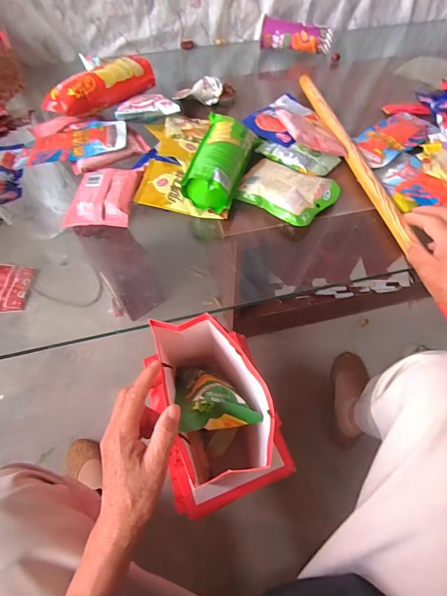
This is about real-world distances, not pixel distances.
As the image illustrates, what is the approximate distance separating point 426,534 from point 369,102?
1159mm

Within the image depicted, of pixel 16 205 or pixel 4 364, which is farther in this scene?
pixel 16 205

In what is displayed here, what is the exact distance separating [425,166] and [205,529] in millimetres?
817

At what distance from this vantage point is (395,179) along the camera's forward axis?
1.822 feet

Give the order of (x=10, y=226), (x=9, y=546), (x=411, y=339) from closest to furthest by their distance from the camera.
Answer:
1. (x=9, y=546)
2. (x=411, y=339)
3. (x=10, y=226)

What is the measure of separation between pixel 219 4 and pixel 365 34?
0.43m

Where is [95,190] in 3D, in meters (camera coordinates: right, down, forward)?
(-0.206, -0.173, 0.531)

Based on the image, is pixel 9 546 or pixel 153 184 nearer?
pixel 9 546

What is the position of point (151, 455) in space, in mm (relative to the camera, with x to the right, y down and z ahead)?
(-68, 149, 313)

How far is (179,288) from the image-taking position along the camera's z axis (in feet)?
3.33

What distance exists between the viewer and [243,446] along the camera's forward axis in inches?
20.84

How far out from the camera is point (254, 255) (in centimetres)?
81.3

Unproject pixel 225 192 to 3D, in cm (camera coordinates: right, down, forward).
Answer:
(0.3, -15.7, 49.1)

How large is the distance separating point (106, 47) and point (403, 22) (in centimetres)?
81.0

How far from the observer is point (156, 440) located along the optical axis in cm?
31.7

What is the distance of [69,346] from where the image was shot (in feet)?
2.97

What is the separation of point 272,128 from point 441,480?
23.53 inches

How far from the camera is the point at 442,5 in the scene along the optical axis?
907mm

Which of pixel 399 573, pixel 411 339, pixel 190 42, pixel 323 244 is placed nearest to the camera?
pixel 399 573

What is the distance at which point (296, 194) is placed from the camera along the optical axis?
52.1 centimetres

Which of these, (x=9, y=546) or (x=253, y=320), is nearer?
(x=9, y=546)

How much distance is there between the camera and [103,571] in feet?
0.92

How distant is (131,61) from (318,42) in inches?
18.07
